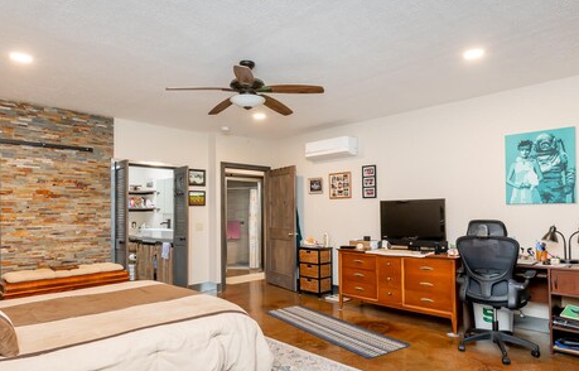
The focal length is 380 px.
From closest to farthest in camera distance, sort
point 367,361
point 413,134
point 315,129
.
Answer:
point 367,361 → point 413,134 → point 315,129

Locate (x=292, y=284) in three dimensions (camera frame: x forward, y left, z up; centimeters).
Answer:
(613, -4, -161)

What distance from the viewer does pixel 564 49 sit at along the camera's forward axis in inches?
125

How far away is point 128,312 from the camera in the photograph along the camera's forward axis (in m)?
2.46

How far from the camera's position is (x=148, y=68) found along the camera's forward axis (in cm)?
354

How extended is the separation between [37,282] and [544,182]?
5.41 m

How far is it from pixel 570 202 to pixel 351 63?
2.59 metres

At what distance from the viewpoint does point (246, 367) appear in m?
2.36

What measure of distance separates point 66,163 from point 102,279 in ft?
5.24

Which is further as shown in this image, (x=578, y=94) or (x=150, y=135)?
(x=150, y=135)

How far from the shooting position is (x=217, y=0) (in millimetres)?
2432

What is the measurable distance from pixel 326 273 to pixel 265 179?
6.88 ft

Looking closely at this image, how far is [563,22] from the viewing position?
107 inches

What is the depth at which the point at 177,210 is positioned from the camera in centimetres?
590

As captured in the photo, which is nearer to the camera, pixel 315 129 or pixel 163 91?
pixel 163 91

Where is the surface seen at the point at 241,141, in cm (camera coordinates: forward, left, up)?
(662, 82, 73)

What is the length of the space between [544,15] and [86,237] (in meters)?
5.31

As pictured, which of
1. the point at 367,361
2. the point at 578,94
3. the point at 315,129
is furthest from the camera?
the point at 315,129

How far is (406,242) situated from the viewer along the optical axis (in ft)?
15.9

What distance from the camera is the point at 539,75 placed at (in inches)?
147

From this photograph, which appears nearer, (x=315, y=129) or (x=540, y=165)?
(x=540, y=165)

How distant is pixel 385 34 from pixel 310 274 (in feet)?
12.5

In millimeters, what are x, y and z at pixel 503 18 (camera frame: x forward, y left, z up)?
(2661, -1474, 1143)
